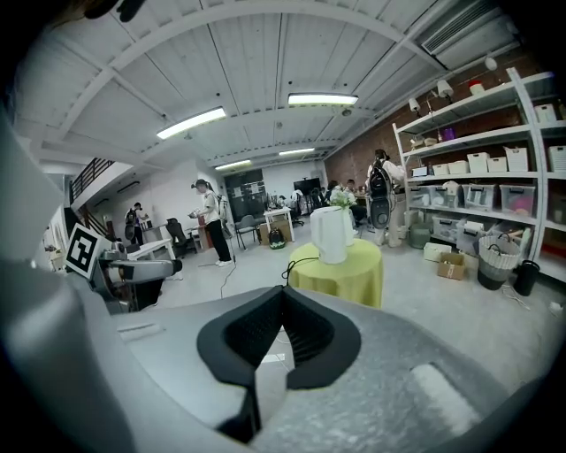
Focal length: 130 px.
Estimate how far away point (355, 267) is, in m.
0.501
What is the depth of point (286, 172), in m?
4.775
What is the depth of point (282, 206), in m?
3.814
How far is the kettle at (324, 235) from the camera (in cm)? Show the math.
Real size ≈ 15.2 cm
Endpoints: (311, 236), (345, 234)
Apparent size = sqrt((345 - 311)^2 + (236 - 234)^2) = 34 px
Distance from the camera = focal length * real size / apparent size = 130 * 15.2 / 34 = 58.1 cm
